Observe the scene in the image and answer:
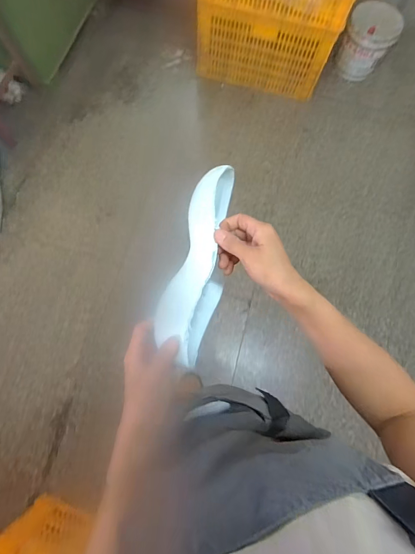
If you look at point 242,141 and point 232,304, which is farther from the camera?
point 242,141

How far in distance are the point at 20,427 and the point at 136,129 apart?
141.2 centimetres

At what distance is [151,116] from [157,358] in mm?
1520

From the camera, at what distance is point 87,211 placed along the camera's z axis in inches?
58.83

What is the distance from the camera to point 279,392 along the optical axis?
54.70 inches

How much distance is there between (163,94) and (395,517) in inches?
71.72

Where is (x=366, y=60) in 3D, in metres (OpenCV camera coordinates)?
(0.784, -1.068, 1.607)

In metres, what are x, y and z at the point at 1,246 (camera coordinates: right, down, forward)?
(-0.920, -0.138, 1.429)

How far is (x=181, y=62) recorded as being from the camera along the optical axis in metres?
1.695

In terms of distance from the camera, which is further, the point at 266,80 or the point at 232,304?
the point at 266,80

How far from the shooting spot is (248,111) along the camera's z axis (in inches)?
64.71

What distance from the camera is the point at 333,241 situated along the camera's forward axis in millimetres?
1492

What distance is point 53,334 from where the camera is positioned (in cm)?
138.8

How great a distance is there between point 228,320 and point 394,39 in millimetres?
1508

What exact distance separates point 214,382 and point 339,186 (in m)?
1.044

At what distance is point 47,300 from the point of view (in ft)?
4.671

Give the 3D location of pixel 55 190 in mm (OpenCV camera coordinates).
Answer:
(-722, -412, 1519)

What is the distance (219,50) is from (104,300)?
1.303m

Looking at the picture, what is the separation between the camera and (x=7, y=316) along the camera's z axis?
1.396m

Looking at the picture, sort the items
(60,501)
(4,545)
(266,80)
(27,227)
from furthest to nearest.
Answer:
1. (266,80)
2. (27,227)
3. (60,501)
4. (4,545)

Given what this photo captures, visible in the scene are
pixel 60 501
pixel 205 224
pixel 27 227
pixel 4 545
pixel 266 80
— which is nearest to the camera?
pixel 205 224

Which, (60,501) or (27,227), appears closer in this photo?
(60,501)

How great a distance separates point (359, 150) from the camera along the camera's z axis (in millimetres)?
1592
